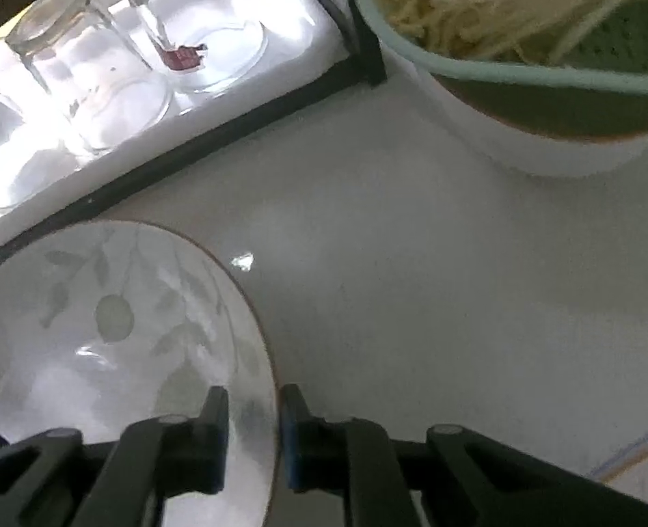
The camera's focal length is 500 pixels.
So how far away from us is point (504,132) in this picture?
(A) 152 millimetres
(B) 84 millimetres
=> (A) 152 millimetres
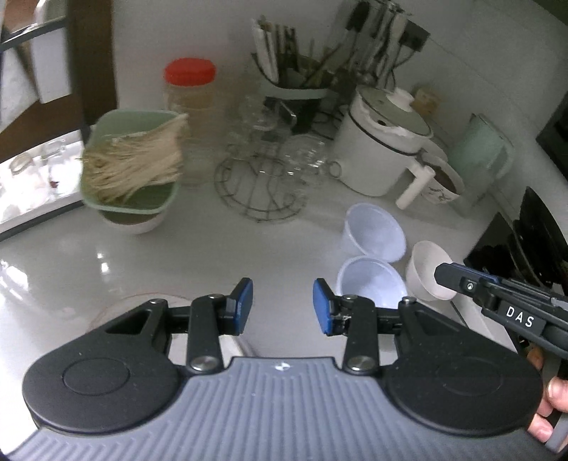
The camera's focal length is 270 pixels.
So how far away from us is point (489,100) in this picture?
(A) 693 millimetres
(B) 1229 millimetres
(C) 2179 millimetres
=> (A) 693 millimetres
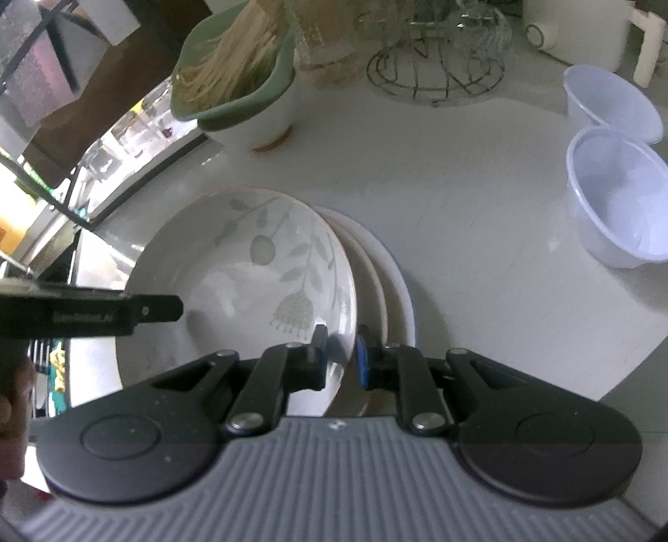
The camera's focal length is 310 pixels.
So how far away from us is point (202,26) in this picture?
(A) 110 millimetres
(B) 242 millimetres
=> (B) 242 millimetres
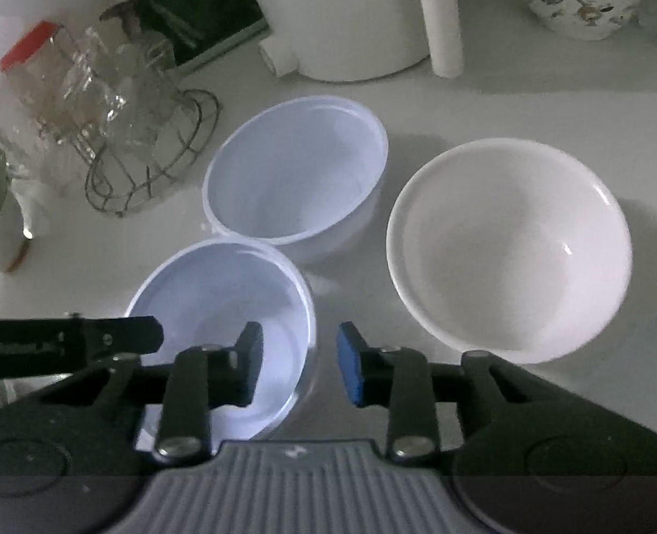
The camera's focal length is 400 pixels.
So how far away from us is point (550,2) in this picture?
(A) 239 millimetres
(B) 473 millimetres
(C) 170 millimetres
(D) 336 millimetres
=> (A) 239 millimetres
